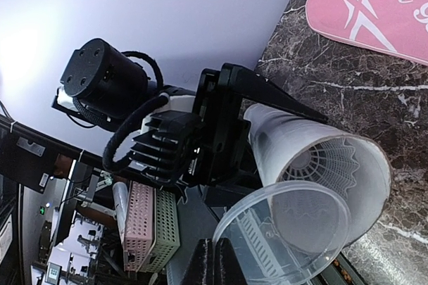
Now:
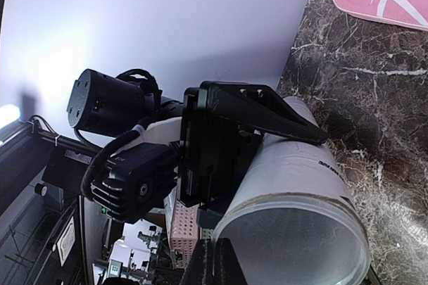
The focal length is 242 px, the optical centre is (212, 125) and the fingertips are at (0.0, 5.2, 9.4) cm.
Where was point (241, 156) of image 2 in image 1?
[240, 140]
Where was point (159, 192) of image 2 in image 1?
[187, 160]
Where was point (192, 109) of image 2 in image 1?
[207, 88]
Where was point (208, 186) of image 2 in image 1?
[209, 167]
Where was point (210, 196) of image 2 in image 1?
[211, 177]
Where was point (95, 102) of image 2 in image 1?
[105, 71]
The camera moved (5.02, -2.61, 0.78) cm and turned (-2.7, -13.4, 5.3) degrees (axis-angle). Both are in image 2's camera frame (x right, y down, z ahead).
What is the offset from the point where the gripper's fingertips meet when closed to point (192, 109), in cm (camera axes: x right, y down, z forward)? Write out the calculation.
In image 1: (207, 88)
Lens distortion: small
Corrected for the turn = (207, 88) rotated by (2.7, 13.4, -5.3) degrees = (260, 73)
Parallax in x = 260 - 192 = 68 px
Pixels from centre = 260 - 212 = 48 px
Depth = (focal length * move right - pixels from centre * move ahead) / parallax = (242 * 5.02 - 48 * 0.78) / 68 = (1214.84 - 37.44) / 68 = 1177.4 / 68 = 17.3 cm
Right of the camera = (x - centre x) * depth / focal length = (192 - 212) * 17.3 / 242 = -1.4 cm
Down from the camera = (y - centre y) * depth / focal length = (109 - 125) * 17.3 / 242 = -1.1 cm
From the fingertips = (right, down, depth) - fingertips = (-1.4, -1.1, 17.3) - (0.0, 5.2, 9.4) = (-1.4, -6.3, 7.9) cm
If I closed now, would that point be between the fingertips? no
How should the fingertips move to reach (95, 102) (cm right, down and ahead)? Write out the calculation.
In image 1: (105, 71)
Lens distortion: large, but it has little effect on this depth
Corrected for the turn = (105, 71) rotated by (2.7, 13.4, -5.3) degrees = (162, 70)
Parallax in x = 162 - 95 = 67 px
Pixels from centre = 162 - 212 = -50 px
Depth = (focal length * move right - pixels from centre * move ahead) / parallax = (242 * 5.02 - (-50) * 0.78) / 67 = (1214.84 - (-39)) / 67 = 1253.84 / 67 = 18.7 cm
Right of the camera ≈ -9.9 cm
Down from the camera ≈ -2.0 cm
From the fingertips = (right, down, depth) - fingertips = (-9.9, -2.0, 18.7) - (0.0, 5.2, 9.4) = (-9.9, -7.2, 9.3) cm
If I closed now, would that point be between the fingertips? no
